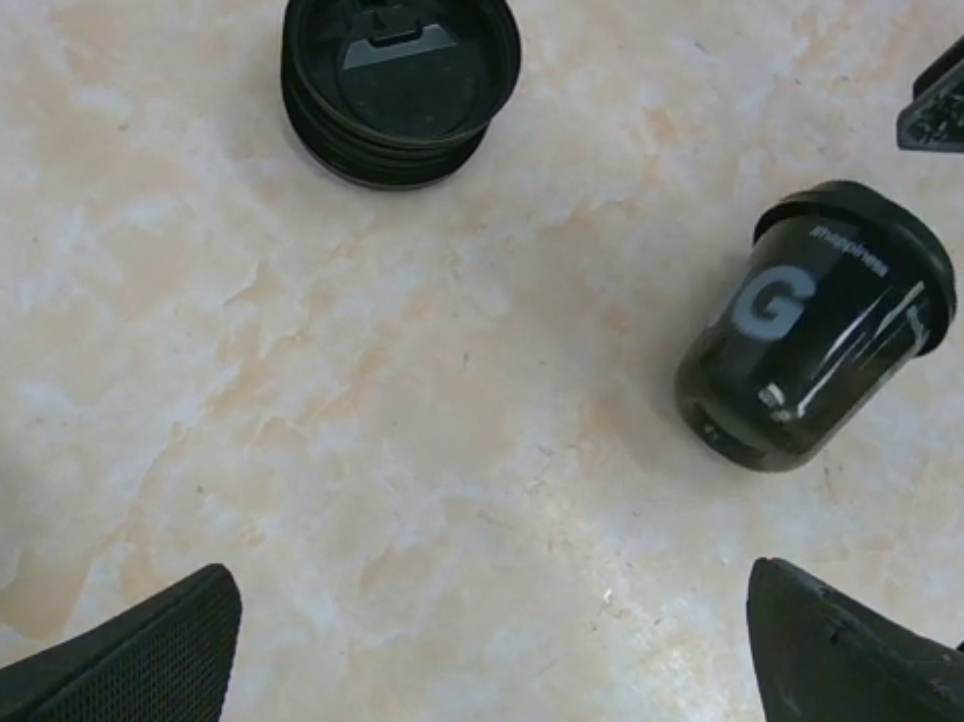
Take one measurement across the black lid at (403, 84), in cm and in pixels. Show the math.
Actual span ≈ 9.2 cm
Endpoints: (283, 84), (515, 84)
Span in pixels = 515 − 283 = 232 px
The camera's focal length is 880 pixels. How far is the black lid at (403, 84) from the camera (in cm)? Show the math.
Depth = focal length × actual span ÷ span in pixels = 880 × 9.2 ÷ 232 = 34.9 cm
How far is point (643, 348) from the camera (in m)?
0.397
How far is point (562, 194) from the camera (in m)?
0.411
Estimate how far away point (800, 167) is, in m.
0.444
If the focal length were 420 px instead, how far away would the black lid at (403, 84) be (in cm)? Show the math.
Depth = focal length × actual span ÷ span in pixels = 420 × 9.2 ÷ 232 = 16.7 cm
